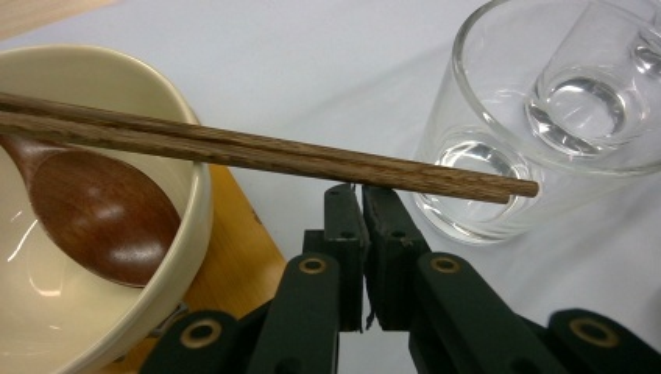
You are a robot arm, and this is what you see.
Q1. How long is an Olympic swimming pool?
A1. 50 metres

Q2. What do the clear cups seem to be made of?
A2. They seem to be made of glass.

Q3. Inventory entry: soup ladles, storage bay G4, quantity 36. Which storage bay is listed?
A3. Bay G4

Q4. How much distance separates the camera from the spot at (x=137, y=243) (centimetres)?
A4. About 13.1 cm

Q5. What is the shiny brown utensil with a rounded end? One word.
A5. Spoon

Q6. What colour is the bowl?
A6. The bowl is cream.

